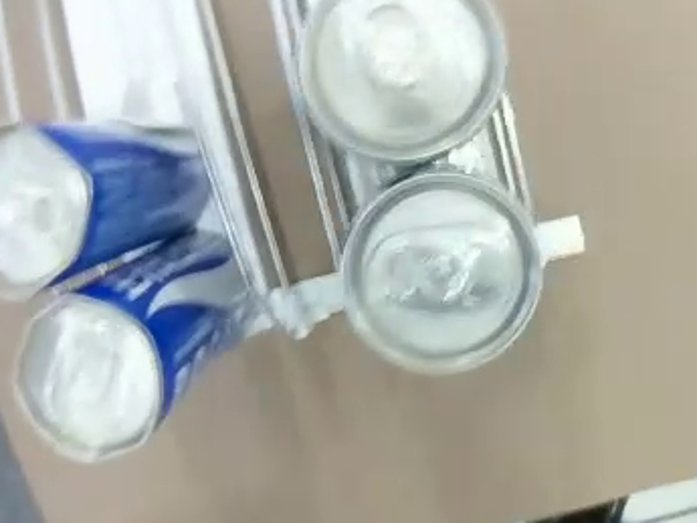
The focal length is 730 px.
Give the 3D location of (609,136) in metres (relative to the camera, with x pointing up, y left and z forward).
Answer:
(0.062, -0.120, 0.326)

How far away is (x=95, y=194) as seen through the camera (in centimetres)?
21.3

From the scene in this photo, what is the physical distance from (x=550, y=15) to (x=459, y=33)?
161 millimetres

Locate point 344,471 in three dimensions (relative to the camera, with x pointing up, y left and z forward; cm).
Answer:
(-10.7, 0.3, 36.3)

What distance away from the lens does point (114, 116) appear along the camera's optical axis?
0.340 metres

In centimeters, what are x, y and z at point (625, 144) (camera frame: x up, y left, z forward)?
(5.9, -12.8, 32.5)

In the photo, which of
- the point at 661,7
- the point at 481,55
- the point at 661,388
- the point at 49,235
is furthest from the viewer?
the point at 661,388

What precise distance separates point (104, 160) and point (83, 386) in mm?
70

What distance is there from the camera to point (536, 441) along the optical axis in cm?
35.1

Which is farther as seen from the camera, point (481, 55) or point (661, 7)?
point (661, 7)

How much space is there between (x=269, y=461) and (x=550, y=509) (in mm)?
150

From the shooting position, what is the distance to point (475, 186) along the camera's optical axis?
19.1 cm

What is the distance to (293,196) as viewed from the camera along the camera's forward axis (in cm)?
34.2

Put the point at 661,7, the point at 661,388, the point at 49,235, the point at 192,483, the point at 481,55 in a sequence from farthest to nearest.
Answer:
the point at 192,483, the point at 661,388, the point at 661,7, the point at 49,235, the point at 481,55

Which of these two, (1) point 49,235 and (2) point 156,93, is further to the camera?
(2) point 156,93

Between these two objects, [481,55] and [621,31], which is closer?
[481,55]

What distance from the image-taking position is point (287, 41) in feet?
1.089

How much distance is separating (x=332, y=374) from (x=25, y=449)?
0.603 ft

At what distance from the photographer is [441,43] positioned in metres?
0.184

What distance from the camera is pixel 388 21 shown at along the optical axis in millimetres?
185

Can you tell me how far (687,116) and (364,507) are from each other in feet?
0.843

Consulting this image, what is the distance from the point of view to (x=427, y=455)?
1.173ft

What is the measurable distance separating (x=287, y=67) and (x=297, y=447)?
0.187 m
